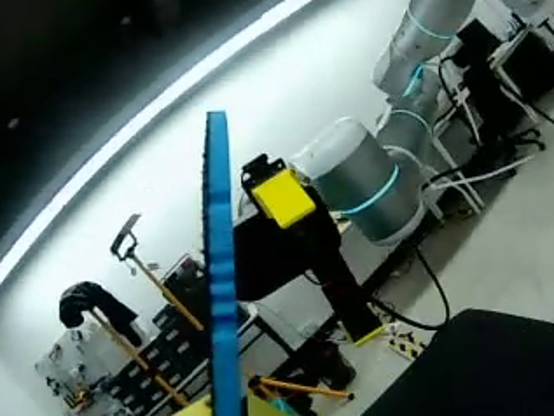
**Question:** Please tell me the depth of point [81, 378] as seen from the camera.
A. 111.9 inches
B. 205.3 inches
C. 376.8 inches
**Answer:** A.

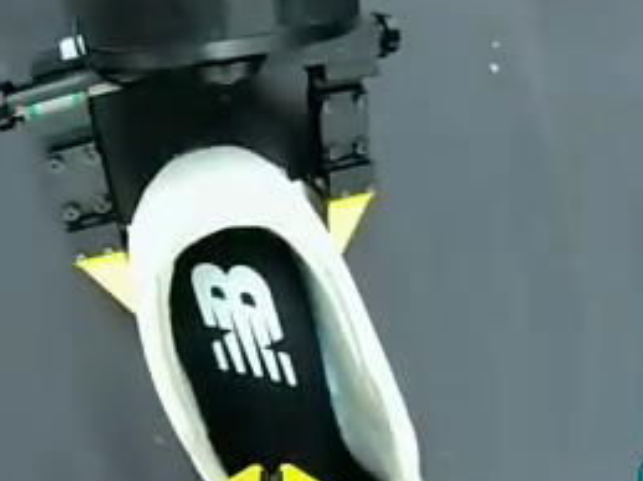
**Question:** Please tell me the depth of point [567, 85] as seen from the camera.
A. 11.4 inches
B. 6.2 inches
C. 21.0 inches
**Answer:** A.

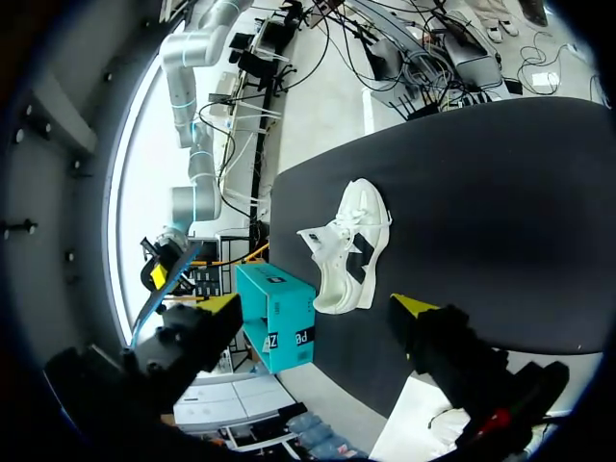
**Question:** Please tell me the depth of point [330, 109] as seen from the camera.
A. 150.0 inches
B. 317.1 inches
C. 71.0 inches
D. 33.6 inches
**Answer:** C.

